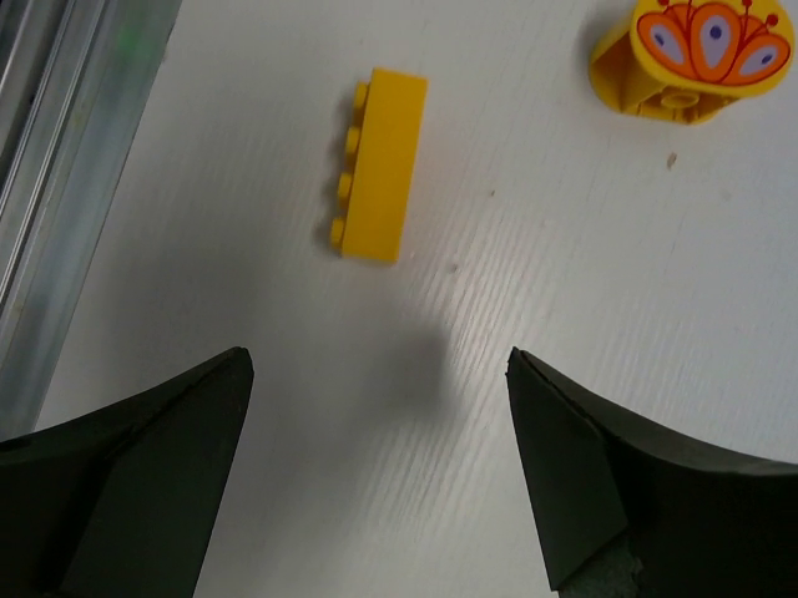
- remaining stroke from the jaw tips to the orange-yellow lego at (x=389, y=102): 8 centimeters
